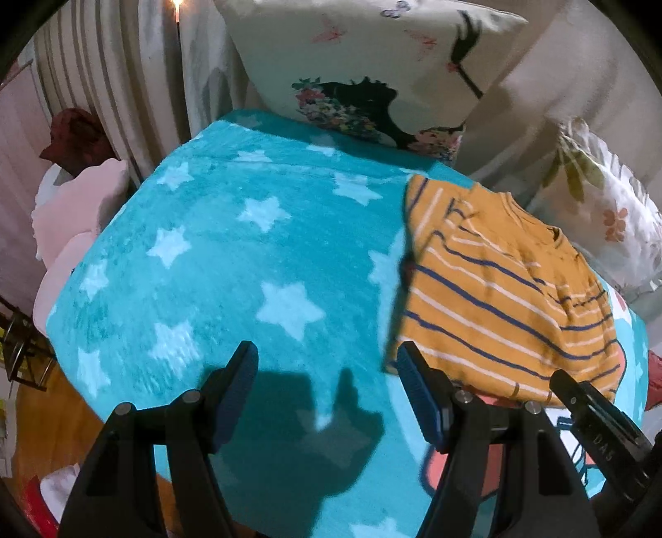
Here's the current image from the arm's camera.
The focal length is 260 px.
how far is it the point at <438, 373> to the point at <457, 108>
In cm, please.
31.4

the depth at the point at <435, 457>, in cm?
16.4

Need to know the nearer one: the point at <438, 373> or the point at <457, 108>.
point at <438, 373>

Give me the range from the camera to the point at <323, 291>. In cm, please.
23.0

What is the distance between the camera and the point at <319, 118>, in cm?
32.8

